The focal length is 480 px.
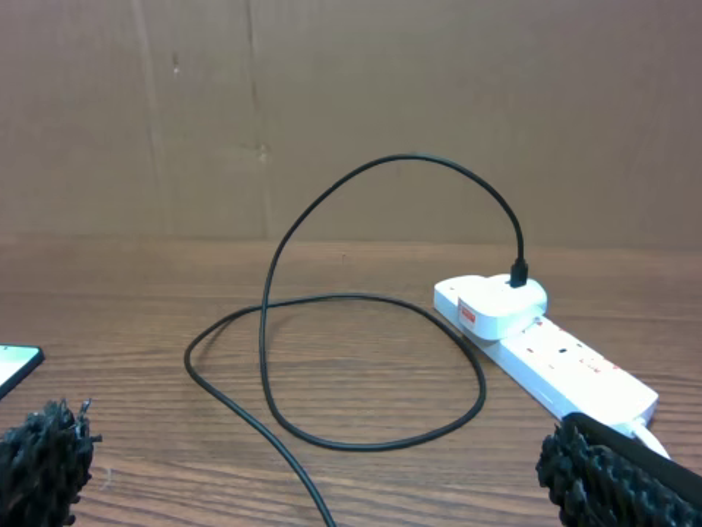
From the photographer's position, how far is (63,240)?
0.66 meters

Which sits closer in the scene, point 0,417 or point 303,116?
point 0,417

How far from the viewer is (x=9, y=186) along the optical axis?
2.142 feet

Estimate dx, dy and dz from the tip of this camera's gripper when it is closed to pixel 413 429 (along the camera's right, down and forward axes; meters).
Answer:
(0.048, 0.082, 0.241)

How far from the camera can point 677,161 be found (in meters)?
0.56

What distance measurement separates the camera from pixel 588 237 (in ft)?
2.00

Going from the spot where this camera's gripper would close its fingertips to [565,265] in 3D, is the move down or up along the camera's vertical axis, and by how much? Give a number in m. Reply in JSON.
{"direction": "up", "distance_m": 0.032}

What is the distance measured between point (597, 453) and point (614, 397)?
28.3 cm

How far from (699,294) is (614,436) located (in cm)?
52.0

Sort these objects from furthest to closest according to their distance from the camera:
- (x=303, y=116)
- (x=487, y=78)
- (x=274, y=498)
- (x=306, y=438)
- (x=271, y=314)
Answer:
(x=303, y=116), (x=487, y=78), (x=271, y=314), (x=306, y=438), (x=274, y=498)

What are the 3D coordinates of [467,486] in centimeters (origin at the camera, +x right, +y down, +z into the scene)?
(7.1, 13.7, 29.4)

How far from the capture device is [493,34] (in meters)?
0.52

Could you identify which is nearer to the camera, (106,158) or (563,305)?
(563,305)

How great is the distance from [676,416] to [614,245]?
312 mm

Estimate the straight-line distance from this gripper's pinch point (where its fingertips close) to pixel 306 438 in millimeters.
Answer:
250

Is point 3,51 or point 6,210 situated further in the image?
point 6,210

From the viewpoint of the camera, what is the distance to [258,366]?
0.40 meters

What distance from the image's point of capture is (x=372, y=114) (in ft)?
1.87

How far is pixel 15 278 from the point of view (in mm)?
553

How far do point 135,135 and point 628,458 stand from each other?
65.3cm

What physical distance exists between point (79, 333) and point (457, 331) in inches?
14.24

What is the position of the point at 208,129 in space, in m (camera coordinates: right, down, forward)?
(-0.182, -0.171, 0.595)

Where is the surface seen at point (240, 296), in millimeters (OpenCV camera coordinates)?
(-120, 36, 509)

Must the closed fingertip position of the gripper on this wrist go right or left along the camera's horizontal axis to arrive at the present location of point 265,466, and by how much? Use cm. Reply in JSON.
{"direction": "left", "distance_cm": 5.1}

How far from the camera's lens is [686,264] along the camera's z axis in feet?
1.84

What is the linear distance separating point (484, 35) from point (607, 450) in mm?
534

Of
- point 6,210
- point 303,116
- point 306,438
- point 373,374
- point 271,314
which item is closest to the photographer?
point 306,438
